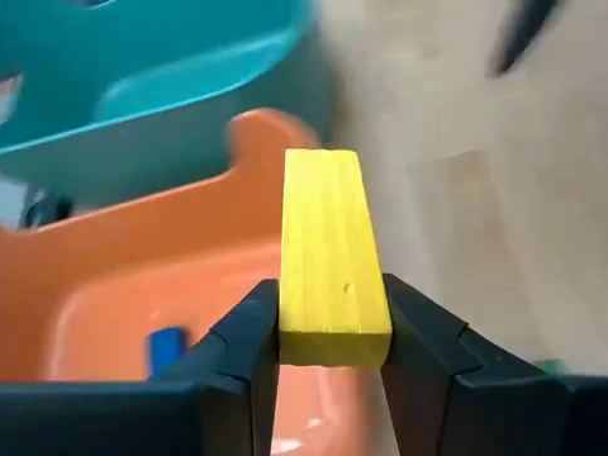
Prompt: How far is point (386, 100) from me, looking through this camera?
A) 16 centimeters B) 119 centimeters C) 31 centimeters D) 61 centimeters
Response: C

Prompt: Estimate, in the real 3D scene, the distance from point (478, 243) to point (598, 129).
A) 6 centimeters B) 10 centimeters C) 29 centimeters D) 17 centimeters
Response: B

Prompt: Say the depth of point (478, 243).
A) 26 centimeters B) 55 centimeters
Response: A

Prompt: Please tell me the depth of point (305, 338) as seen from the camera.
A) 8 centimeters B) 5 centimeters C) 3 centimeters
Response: A

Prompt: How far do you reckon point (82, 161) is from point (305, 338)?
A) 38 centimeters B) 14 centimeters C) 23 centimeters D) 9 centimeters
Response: C

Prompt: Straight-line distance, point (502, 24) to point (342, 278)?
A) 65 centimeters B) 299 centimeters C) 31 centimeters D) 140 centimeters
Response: C

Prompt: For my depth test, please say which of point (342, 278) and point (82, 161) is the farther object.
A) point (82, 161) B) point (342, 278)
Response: A

